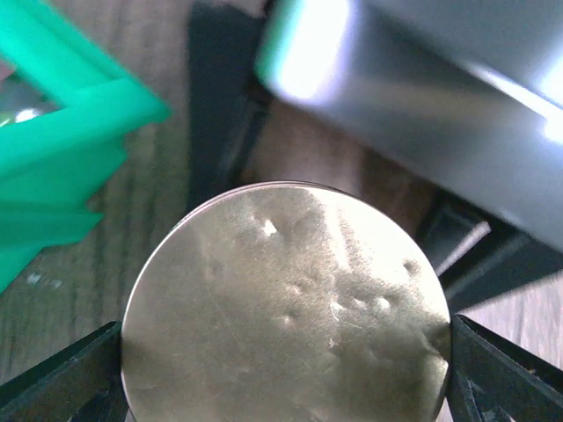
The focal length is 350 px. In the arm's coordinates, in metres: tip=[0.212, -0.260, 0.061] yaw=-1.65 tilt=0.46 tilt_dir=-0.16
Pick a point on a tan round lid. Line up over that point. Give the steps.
Tan round lid: pixel (286, 305)
Spot straight below the gripper: (287, 339)
Offset right in the picture ≈ -0.001 m
Offset up in the picture ≈ 0.012 m
Picture right, in the arm's axes = (cos(yaw), sin(yaw)) = (cos(-1.65), sin(-1.65)) = (-0.079, -0.997)
Picture up, in the arm's axes = (-sin(yaw), cos(yaw)) = (0.997, -0.079)
Move = offset right × picture right + offset up × picture up = -0.001 × (-0.079, -0.997) + 0.012 × (0.997, -0.079) = (0.012, 0.000) m
New position = tip + move = (0.212, -0.260) + (0.012, 0.000) = (0.224, -0.260) m
Length of the move = √(0.012² + 0.000²) = 0.012 m
Lined up before moving (within 0.02 m)? 0.012 < 0.02, so yes
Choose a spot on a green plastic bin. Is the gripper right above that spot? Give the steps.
Green plastic bin: pixel (59, 154)
Spot straight below the gripper: (287, 339)
Offset right in the picture ≈ -0.058 m
Offset up in the picture ≈ 0.050 m
Picture right, in the arm's axes = (cos(yaw), sin(yaw)) = (cos(-1.65), sin(-1.65)) = (-0.079, -0.997)
Picture up, in the arm's axes = (-sin(yaw), cos(yaw)) = (0.997, -0.079)
Move = offset right × picture right + offset up × picture up = -0.058 × (-0.079, -0.997) + 0.050 × (0.997, -0.079) = (0.054, 0.054) m
New position = tip + move = (0.212, -0.260) + (0.054, 0.054) = (0.266, -0.206) m
Length of the move = √(0.054² + 0.054²) = 0.076 m
Lined up (within 0.02 m)? 0.076 ≥ 0.02, so no
